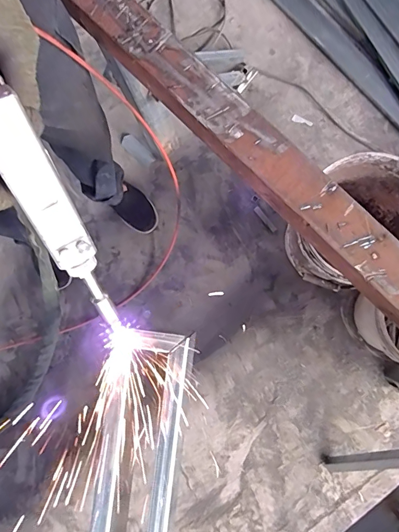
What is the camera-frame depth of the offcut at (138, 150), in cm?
132.7
